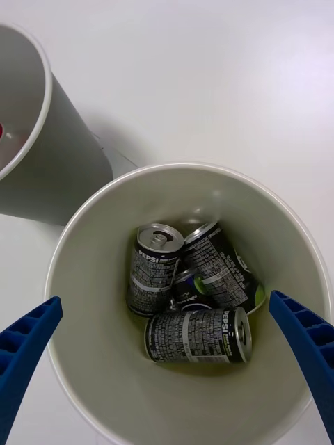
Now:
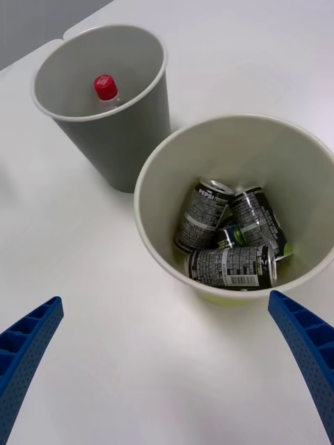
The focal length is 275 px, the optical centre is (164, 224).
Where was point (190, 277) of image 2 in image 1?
[150, 356]
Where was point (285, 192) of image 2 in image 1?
[246, 234]
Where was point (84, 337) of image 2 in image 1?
[58, 411]
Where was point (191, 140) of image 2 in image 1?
[107, 209]
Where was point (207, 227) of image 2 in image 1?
[160, 289]
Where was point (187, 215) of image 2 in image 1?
[133, 277]
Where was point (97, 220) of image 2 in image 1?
[41, 268]
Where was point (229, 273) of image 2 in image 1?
[194, 354]
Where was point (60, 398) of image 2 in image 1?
out of view
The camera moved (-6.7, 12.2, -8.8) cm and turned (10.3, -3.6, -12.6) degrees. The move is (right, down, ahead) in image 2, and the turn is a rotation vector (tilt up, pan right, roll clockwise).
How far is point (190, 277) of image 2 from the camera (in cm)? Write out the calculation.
Match in image 1: (150, 356)
Lens distortion: small
With the camera's turn undone = (150, 356) rotated by (-10.3, 3.6, 12.6) degrees = (129, 417)
Shift in y = 417 − 277 = 140 px
Pixels from centre = 417 − 224 = 193 px
Depth = (focal length × move down − pixels from centre × move ahead) / shift = (275 × 12.2 − 193 × (-8.8)) / 140 = (3355 − (-1698.4)) / 140 = 5053.4 / 140 = 36.1 cm
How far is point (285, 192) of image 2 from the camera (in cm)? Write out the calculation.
Match in image 1: (246, 234)
Lens distortion: small
With the camera's turn undone = (246, 234) rotated by (-10.3, 3.6, 12.6) degrees = (258, 306)
Shift in y = 306 − 192 = 114 px
Pixels from centre = 306 − 224 = 82 px
Depth = (focal length × move down − pixels from centre × move ahead) / shift = (275 × 12.2 − 82 × (-8.8)) / 114 = (3355 − (-721.6)) / 114 = 4076.6 / 114 = 35.8 cm
